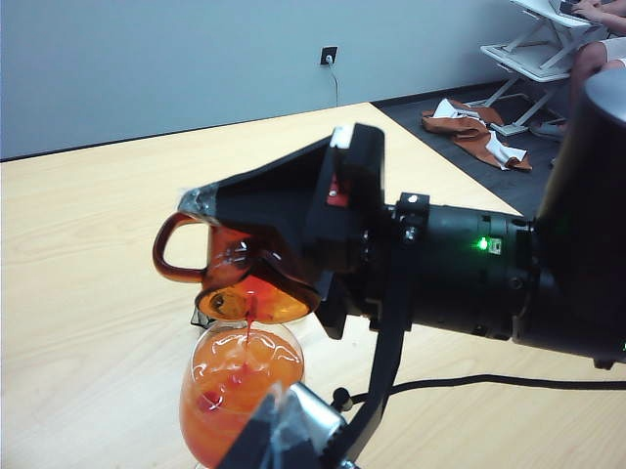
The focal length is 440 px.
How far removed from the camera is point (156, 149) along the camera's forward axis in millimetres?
734

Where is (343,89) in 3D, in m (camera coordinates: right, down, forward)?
(0.132, -0.861, 2.613)

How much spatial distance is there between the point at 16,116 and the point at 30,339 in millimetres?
1595

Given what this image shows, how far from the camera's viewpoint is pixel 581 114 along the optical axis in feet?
0.502

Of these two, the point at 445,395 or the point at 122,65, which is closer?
the point at 445,395

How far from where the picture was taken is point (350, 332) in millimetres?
526

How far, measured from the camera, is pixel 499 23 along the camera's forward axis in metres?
3.072

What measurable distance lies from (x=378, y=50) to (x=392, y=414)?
8.189 feet

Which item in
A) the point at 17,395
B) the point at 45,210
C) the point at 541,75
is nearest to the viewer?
the point at 17,395

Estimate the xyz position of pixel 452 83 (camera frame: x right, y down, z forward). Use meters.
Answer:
(0.953, -1.109, 3.243)

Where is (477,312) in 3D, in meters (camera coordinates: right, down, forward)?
(0.067, 0.033, 0.190)

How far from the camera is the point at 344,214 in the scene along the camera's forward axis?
15.9 centimetres

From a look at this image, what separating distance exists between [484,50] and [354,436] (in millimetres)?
3241

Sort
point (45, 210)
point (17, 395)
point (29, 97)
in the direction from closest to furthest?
1. point (17, 395)
2. point (45, 210)
3. point (29, 97)

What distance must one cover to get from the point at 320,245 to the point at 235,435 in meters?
0.144

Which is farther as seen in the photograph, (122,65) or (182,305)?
(122,65)

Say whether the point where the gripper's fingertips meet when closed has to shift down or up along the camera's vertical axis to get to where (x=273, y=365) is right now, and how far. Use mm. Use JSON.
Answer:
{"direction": "down", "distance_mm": 42}

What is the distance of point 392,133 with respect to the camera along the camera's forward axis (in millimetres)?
925

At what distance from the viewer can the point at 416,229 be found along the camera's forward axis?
0.182 meters

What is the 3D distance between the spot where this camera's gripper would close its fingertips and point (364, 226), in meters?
0.084

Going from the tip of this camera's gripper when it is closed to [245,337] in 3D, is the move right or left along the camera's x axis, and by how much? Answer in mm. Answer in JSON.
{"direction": "left", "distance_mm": 40}

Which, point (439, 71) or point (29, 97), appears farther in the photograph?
point (439, 71)

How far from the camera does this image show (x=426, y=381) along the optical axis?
0.492 meters

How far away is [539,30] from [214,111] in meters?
2.302

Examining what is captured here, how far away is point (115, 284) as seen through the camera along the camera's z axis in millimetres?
522

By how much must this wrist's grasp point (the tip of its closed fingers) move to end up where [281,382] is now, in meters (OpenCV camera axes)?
(-0.015, 0.049, 0.169)
